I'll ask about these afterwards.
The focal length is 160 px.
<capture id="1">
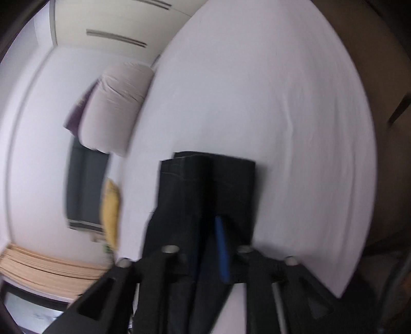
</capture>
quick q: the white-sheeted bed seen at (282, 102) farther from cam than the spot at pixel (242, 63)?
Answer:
no
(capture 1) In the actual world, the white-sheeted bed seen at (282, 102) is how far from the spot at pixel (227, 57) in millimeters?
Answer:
166
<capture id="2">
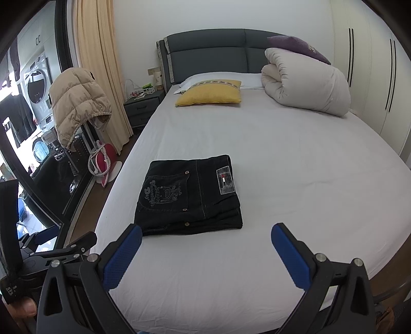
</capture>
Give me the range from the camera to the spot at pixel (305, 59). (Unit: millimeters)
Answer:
640
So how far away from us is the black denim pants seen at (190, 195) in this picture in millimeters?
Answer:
387
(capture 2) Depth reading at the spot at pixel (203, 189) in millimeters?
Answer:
395
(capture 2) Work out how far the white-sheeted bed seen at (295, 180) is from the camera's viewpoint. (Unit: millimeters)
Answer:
425
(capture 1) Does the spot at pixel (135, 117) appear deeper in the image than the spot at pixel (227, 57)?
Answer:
yes
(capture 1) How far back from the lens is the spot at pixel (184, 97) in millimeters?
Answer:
330
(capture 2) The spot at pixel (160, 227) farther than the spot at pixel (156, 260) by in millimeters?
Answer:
45
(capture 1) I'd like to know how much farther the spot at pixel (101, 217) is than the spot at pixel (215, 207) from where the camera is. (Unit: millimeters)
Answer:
1530
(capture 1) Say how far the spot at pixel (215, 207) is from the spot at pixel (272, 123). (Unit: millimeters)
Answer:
94
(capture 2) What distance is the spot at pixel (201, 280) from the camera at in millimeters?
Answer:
256
